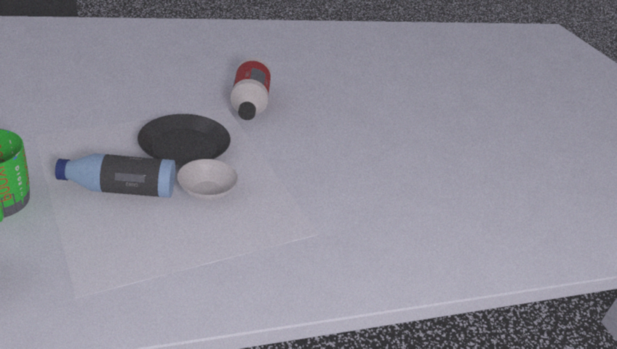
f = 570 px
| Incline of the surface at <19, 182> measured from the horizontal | 88° |
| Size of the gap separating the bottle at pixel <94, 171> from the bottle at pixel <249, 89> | 184 mm |
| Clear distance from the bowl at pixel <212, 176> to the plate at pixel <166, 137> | 9 mm |
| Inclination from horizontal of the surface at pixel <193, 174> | 49° |
